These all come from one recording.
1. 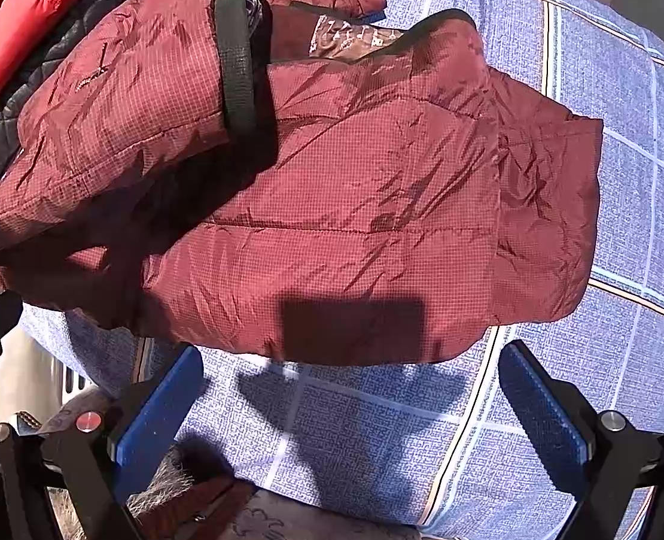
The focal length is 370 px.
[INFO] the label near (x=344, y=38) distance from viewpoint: 27.2 cm.
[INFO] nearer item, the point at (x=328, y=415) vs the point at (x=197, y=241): The point at (x=197, y=241).
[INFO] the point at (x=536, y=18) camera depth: 30.4 cm.
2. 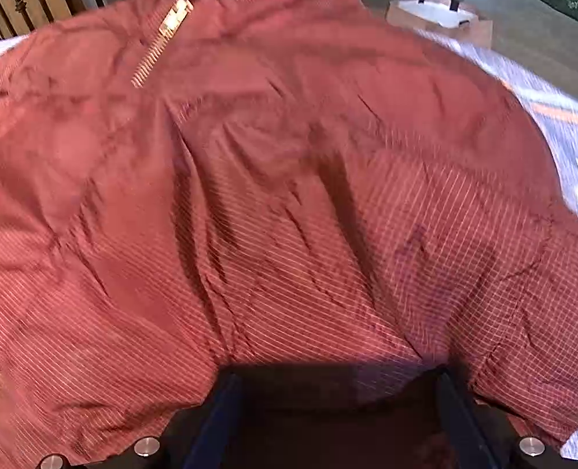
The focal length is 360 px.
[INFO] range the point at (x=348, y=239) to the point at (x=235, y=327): 5.1 cm.
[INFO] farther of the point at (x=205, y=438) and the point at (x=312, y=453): The point at (x=312, y=453).
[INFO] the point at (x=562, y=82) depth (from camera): 98.1 cm.
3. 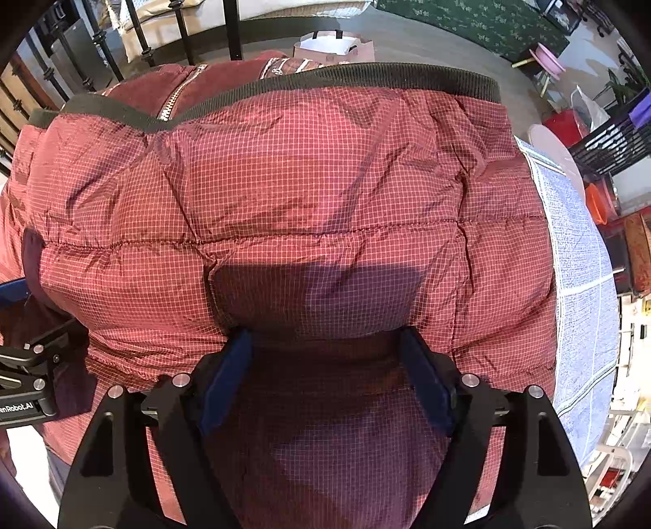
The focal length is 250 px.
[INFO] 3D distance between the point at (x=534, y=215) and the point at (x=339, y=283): 12.4 cm.
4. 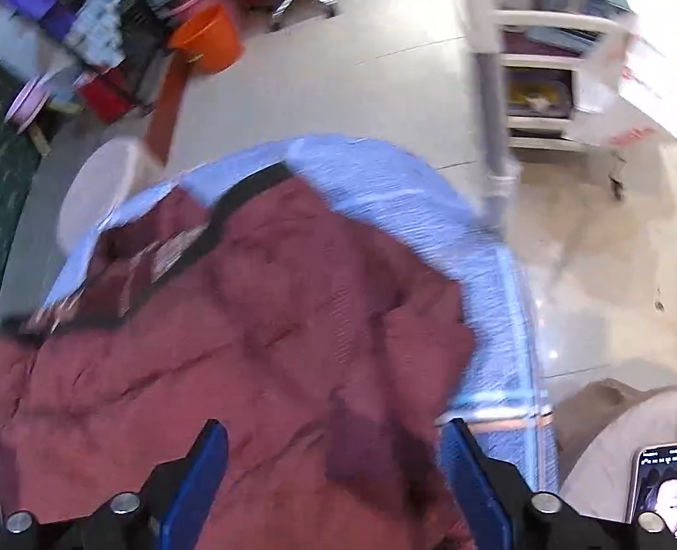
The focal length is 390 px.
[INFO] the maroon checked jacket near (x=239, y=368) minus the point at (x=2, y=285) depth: -153.2 cm.
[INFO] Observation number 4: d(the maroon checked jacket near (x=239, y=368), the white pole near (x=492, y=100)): 18.9 cm.
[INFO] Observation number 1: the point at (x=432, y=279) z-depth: 23.1 cm.
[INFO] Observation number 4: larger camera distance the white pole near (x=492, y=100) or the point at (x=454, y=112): The point at (x=454, y=112).
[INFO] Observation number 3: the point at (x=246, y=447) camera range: 8.7 cm.
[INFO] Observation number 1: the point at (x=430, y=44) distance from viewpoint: 22.1 cm.
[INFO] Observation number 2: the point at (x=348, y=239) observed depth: 12.4 cm.
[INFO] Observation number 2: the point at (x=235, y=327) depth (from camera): 12.4 cm.
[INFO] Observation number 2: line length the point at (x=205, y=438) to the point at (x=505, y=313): 10.1 cm.
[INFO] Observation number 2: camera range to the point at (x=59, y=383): 12.6 cm.
